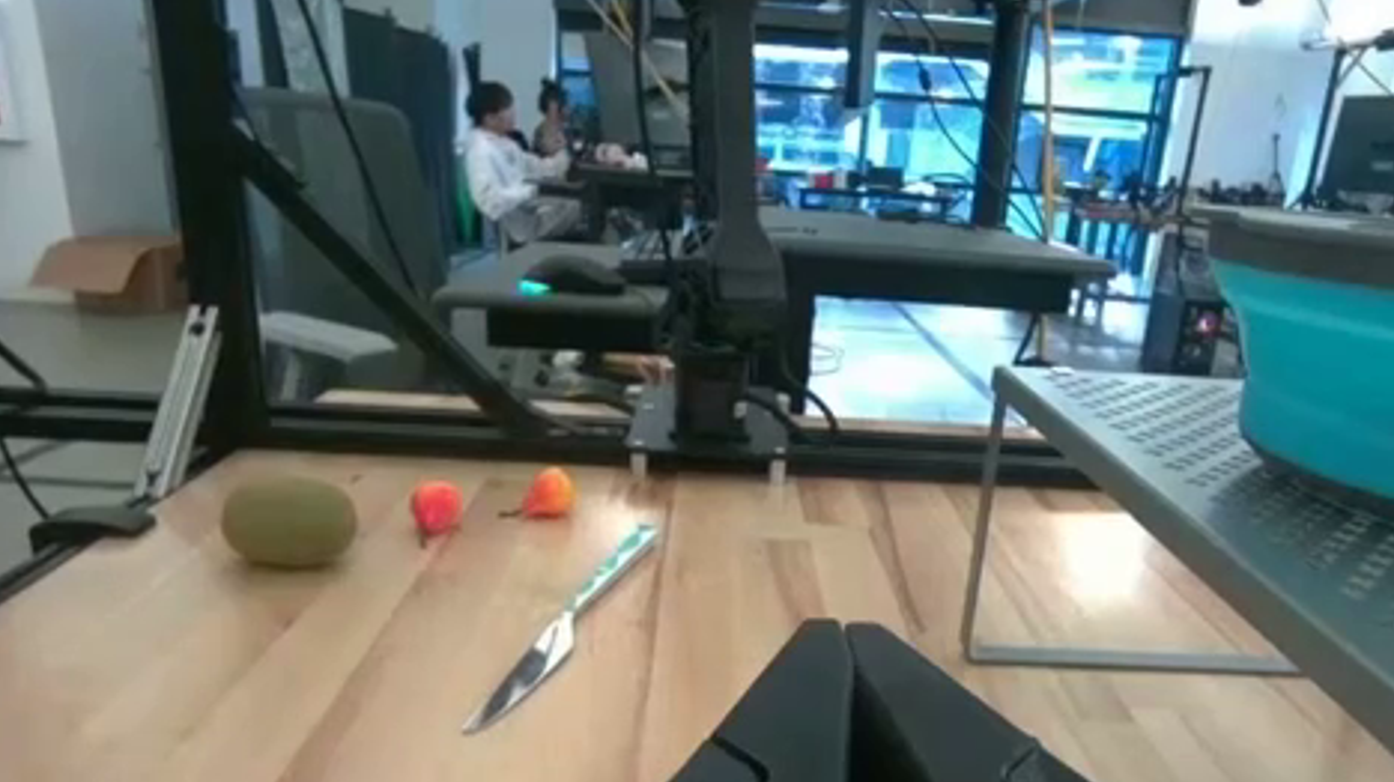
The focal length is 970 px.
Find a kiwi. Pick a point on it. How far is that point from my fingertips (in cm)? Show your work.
Where the fingertips would meet: at (858, 657), depth ~ 10.9 cm
Kiwi: at (285, 511), depth ~ 53.7 cm
Forward = object depth - fingertip depth = 53.7 - 10.9 = 42.8 cm
Right of the fingertips ~ -27.7 cm
Down from the fingertips ~ -0.8 cm
Straight-line distance = sqrt(forward**2 + right**2 + down**2) = sqrt(42.8**2 + (-27.7)**2 + (-0.8)**2) = 51.0 cm
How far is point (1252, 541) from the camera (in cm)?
26.2
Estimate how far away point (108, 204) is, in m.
4.259
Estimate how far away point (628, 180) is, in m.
3.398
